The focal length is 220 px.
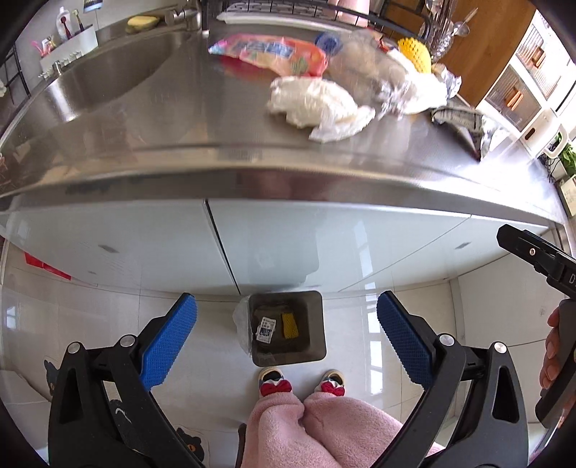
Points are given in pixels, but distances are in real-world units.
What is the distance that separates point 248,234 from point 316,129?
0.562 ft

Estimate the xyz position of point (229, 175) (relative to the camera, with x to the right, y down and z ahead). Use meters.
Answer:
(-0.038, -0.036, 0.136)

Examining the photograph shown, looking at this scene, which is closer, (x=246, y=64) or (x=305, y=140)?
(x=305, y=140)

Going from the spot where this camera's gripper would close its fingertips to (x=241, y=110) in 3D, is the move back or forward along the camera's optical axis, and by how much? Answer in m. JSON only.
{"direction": "forward", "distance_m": 0.023}

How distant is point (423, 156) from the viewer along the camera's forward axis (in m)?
0.17

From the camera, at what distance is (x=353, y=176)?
14.3 cm

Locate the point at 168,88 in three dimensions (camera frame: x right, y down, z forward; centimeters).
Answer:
(-11.9, -14.3, 16.2)

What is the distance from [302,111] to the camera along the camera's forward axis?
0.453 feet

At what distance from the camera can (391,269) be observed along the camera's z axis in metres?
0.55

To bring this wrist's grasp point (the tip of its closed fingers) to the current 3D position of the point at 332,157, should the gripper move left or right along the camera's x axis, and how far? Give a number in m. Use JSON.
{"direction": "right", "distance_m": 0.030}

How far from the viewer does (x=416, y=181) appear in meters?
0.15

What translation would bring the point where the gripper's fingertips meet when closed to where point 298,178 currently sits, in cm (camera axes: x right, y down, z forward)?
(0.7, -7.0, 1.2)

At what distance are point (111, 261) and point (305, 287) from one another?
0.57 metres

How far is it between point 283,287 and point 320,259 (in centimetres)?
30.3

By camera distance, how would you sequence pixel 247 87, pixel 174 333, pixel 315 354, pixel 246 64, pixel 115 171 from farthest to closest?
pixel 315 354
pixel 246 64
pixel 247 87
pixel 115 171
pixel 174 333

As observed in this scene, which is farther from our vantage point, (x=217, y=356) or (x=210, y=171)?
(x=217, y=356)

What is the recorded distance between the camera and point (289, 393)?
63.0cm

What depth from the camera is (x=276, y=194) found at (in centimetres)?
15.6

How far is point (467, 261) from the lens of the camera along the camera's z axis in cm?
62.4

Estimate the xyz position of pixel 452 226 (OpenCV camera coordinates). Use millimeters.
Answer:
(271, -9, 293)

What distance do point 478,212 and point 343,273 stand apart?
1.216 feet

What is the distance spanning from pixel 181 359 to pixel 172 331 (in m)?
0.88

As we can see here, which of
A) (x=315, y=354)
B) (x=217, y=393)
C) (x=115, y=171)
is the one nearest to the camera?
(x=115, y=171)

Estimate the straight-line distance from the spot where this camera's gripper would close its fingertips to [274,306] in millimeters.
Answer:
613

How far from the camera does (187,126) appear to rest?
14.0cm

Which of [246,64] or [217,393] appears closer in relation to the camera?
[246,64]

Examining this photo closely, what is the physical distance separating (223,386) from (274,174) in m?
0.88
